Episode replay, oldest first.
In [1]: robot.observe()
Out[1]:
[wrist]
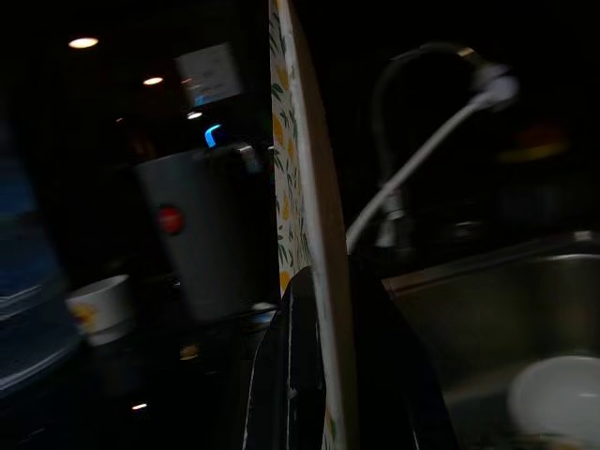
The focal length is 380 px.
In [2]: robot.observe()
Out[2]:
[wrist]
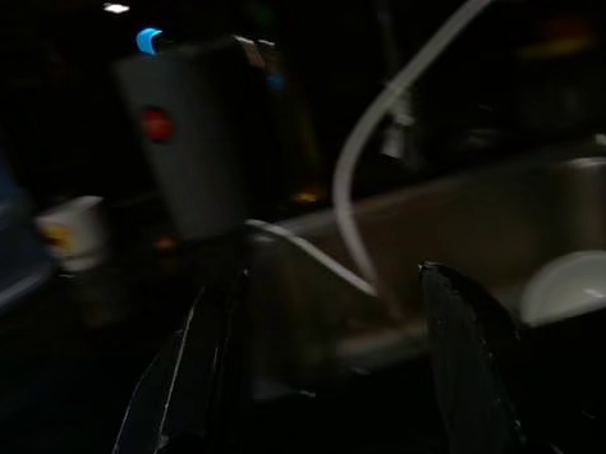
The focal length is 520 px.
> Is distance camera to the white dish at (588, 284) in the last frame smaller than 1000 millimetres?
Yes
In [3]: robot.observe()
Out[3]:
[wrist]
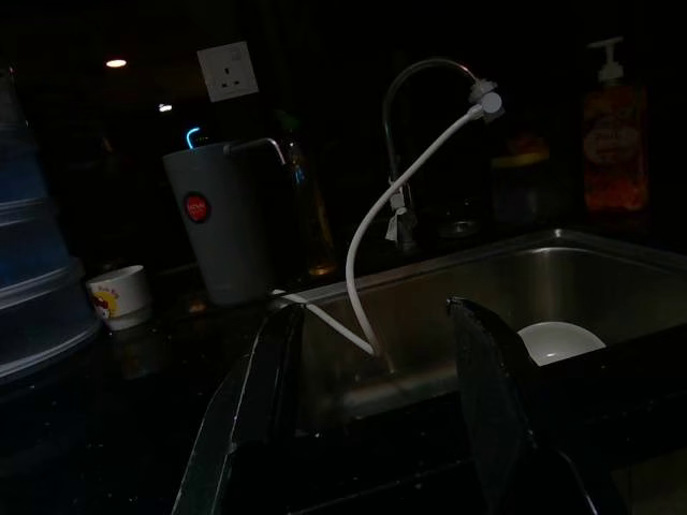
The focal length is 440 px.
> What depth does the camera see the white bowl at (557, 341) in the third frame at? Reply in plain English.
The white bowl at (557, 341) in the third frame has a depth from the camera of 632 millimetres.
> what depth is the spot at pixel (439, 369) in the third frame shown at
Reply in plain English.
The spot at pixel (439, 369) in the third frame shown appears at a camera distance of 725 millimetres.
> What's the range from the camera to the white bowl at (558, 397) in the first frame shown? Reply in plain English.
The scene depth at the white bowl at (558, 397) in the first frame shown is 460 millimetres.
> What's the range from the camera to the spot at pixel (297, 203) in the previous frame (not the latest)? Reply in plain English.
Looking through the camera, the spot at pixel (297, 203) in the previous frame (not the latest) is about 728 millimetres away.
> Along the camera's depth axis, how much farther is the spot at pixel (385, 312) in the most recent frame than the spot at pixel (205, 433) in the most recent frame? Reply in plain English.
From the viewpoint, the spot at pixel (385, 312) in the most recent frame is farther than the spot at pixel (205, 433) in the most recent frame by approximately 636 millimetres.
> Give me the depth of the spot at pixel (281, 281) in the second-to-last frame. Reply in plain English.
The spot at pixel (281, 281) in the second-to-last frame lies at roughly 654 millimetres from the camera.
